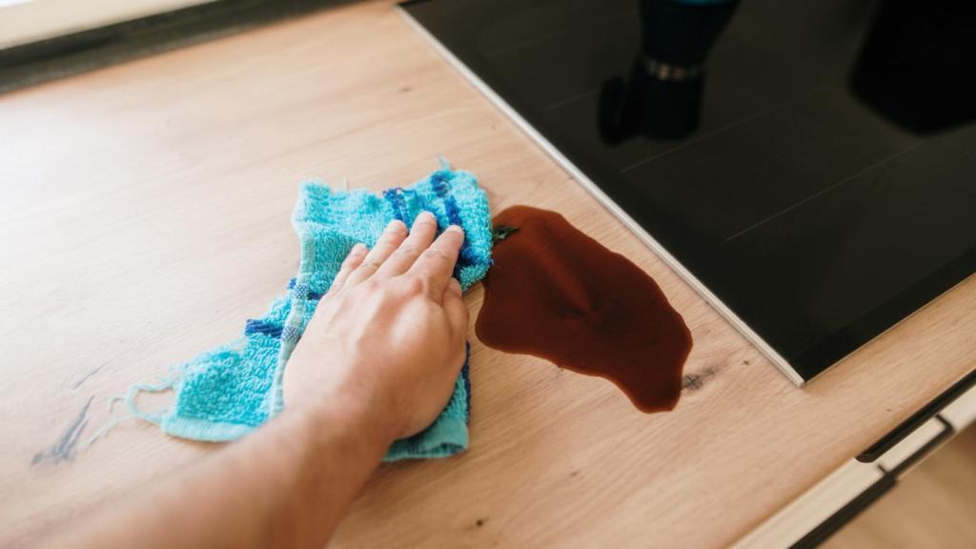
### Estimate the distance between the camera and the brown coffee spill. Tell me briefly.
About 0.631 m.

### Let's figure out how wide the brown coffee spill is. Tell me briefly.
It measures about 0.099 m.

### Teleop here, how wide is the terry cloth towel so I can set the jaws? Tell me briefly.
Close to 0.208 m.

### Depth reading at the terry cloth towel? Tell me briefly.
The depth is 0.604 m.

